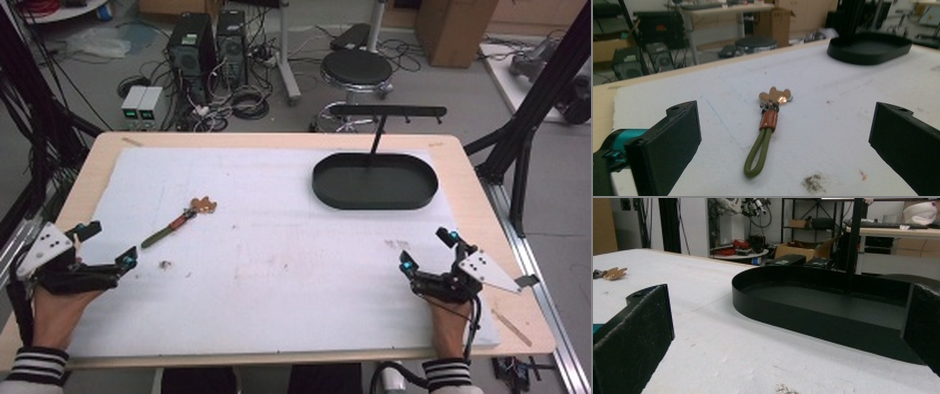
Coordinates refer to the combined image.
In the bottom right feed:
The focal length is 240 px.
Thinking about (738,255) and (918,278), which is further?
(738,255)

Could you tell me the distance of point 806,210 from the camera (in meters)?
3.321

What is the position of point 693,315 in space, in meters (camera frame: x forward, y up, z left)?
(0.304, -0.024, 0.092)

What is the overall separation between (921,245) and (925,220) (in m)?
0.427

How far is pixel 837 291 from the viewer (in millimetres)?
376

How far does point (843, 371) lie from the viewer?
0.209 m

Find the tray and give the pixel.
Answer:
[836,310]

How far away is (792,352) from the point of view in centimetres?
23.4

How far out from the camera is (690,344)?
0.243 meters

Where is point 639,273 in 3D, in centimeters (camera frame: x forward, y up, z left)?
(47.3, 4.6, 25.4)

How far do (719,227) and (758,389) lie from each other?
3.435m

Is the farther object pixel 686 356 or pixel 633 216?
pixel 633 216

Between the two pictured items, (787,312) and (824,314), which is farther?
(787,312)

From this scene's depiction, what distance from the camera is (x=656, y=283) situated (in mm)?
418

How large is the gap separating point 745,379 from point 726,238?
11.020 ft

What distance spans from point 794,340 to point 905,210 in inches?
66.26

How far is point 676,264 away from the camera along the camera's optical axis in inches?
21.23

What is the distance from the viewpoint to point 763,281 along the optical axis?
40.8 centimetres
